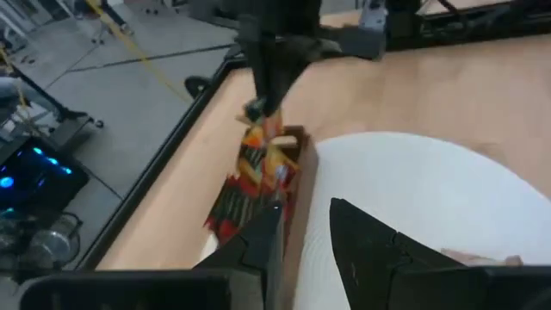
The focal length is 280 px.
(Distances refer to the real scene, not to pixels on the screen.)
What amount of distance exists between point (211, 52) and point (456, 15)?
275.7cm

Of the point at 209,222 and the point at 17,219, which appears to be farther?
the point at 17,219

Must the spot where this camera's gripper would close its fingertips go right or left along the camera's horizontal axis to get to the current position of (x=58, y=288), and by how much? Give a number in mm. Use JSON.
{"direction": "left", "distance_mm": 38}

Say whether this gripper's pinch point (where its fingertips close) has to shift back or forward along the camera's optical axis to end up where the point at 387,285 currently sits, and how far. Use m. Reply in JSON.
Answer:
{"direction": "back", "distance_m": 0.049}

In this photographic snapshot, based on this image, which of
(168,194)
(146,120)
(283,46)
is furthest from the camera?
(146,120)

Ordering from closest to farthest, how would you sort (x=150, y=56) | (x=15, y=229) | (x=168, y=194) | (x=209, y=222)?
(x=209, y=222), (x=168, y=194), (x=15, y=229), (x=150, y=56)

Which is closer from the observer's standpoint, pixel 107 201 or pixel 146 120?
pixel 107 201

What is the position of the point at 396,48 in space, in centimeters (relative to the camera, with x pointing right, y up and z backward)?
(19.9, 18.3, -46.5)

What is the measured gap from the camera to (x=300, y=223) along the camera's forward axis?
325 millimetres

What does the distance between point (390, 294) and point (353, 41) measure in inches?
7.35

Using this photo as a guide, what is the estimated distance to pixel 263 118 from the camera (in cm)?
27.5

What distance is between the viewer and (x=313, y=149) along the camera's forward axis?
39.1 centimetres

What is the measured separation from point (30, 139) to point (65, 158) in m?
0.24

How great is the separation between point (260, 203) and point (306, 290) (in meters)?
0.10

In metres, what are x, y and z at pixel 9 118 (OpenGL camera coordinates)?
(-2.375, 0.349, -2.448)

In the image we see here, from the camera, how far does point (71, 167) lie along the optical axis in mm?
2105

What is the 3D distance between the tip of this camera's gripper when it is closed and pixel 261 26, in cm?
17.8

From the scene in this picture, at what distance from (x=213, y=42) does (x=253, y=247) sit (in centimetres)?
327.8

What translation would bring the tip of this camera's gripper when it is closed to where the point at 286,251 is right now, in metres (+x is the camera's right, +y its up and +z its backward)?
(-0.001, -0.086, -0.200)

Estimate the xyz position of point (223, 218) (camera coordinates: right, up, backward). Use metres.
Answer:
(-0.052, -0.058, -0.268)

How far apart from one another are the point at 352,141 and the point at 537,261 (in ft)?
0.71

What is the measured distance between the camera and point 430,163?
12.46 inches

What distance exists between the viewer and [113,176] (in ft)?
6.75

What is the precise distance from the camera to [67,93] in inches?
141.51

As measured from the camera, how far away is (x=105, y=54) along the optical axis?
164.06 inches

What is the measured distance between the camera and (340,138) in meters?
0.39
